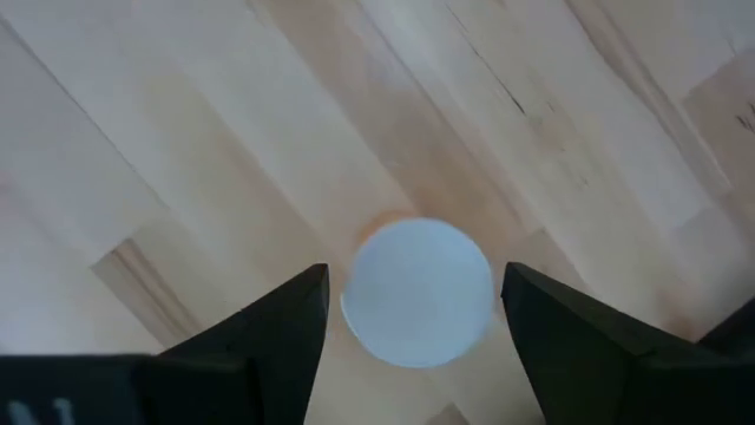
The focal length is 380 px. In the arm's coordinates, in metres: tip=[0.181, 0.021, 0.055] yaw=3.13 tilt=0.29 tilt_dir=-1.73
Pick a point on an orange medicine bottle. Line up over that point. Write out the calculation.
Orange medicine bottle: pixel (415, 293)
Where the gripper would land: (419, 278)
Gap right in the image ≈ -0.001 m
Gap up in the image ≈ -0.004 m
Image right, in the arm's axes = (cos(yaw), sin(yaw)) = (cos(3.13), sin(3.13)) = (-1.000, 0.012)
Image up, in the arm's axes = (-sin(yaw), cos(yaw)) = (-0.012, -1.000)
Move = gap right × image right + gap up × image up = -0.001 × (-1.000, 0.012) + (-0.004) × (-0.012, -1.000) = (0.001, 0.004) m
Goal = tip + move = (0.181, 0.021) + (0.001, 0.004) = (0.182, 0.025) m
Length of the move = √(0.001² + 0.004²) = 0.004 m
Lined up before the move (within 0.02 m)? 0.004 < 0.02, so yes
